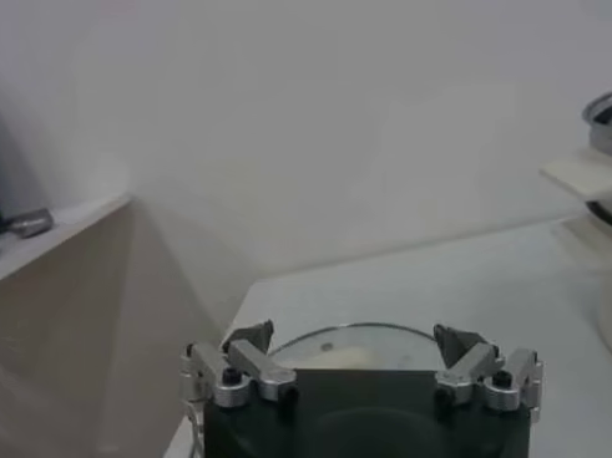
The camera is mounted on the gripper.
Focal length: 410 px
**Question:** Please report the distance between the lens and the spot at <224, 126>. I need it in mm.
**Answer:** ~659 millimeters

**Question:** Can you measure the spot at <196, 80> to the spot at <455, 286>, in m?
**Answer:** ~0.488 meters

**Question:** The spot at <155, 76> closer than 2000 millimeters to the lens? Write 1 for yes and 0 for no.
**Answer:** 1

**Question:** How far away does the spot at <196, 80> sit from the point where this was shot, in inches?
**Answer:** ~25.2 inches

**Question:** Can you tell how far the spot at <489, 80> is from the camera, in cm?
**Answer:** ~56.4 centimeters

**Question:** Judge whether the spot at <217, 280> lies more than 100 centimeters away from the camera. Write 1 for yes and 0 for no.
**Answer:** 0

